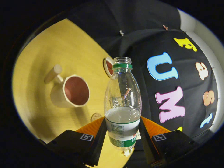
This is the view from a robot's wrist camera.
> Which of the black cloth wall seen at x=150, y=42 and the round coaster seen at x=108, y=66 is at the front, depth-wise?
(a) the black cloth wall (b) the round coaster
b
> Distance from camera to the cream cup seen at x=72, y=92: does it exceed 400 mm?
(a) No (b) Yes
a
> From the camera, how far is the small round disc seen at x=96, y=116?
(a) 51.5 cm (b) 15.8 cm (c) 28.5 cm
c
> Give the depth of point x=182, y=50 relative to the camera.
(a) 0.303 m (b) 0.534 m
b
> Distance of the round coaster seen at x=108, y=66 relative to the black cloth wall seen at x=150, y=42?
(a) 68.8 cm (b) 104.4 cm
a
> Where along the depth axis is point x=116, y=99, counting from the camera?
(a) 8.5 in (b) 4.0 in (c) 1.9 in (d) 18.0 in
b
